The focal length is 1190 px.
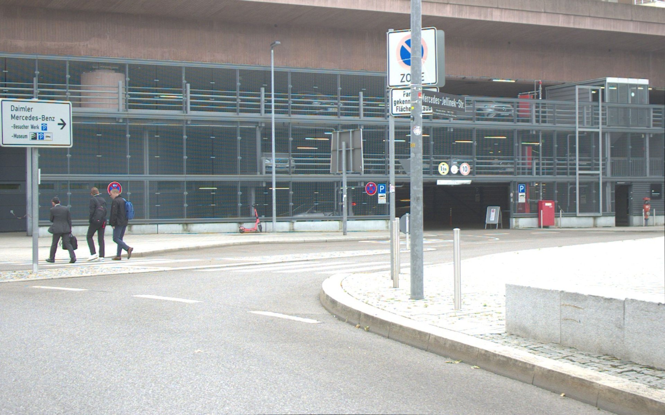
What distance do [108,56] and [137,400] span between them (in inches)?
1823

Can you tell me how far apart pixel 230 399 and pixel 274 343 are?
10.5ft

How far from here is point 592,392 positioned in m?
8.82

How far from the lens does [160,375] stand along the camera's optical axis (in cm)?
997

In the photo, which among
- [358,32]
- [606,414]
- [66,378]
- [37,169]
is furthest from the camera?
[358,32]

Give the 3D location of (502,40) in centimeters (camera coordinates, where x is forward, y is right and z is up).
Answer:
(6418, 929, 878)

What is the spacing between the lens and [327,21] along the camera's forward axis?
58.2 metres

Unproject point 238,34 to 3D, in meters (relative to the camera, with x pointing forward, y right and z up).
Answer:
(56.90, -4.39, 8.04)

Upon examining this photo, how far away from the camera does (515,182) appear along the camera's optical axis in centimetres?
5966

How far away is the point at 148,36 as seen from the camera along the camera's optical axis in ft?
180

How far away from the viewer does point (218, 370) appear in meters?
10.2

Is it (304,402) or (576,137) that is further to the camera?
(576,137)

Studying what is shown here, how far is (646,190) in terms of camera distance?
62245 mm

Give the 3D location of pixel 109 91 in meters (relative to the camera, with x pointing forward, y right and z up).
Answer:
(48.52, -9.03, 4.57)

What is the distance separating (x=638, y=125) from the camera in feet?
204

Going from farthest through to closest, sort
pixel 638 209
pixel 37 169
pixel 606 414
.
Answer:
pixel 638 209, pixel 37 169, pixel 606 414

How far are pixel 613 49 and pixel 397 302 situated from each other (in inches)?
2221

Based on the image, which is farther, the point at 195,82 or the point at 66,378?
the point at 195,82

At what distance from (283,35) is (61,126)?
116 feet

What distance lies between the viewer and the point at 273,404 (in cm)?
874

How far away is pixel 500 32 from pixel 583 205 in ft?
33.9

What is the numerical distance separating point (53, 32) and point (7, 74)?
20.5 feet
